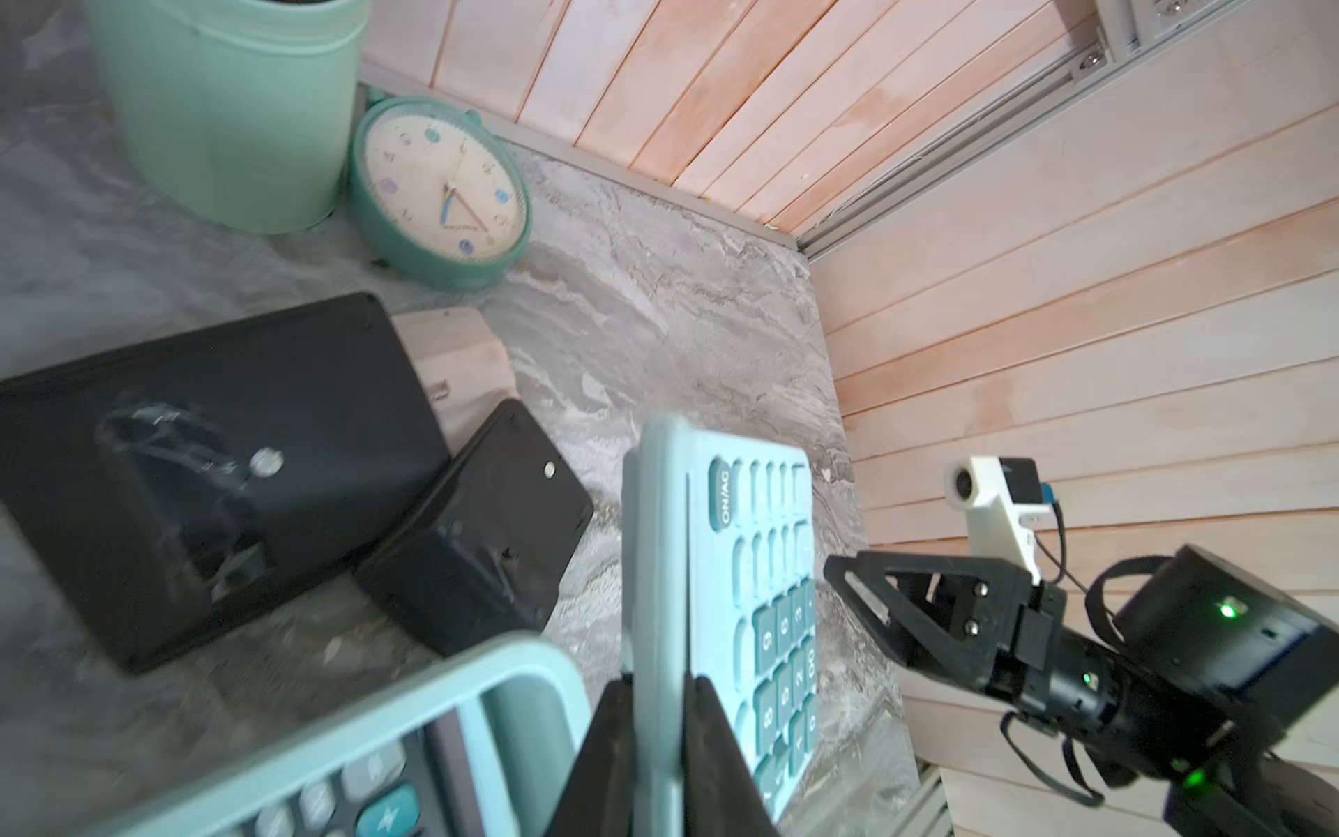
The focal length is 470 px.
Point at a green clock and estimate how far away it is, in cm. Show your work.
Position in the image: (434, 181)
Edge pixels: (441, 102), (441, 289)
Apparent size = 289 − 102 = 187 px
Real size ≈ 12.9 cm
Depth = focal length × real size ÷ apparent size = 470 × 12.9 ÷ 187 = 32.4 cm
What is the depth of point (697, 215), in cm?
56.1
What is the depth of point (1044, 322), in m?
0.540
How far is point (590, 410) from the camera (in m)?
0.411
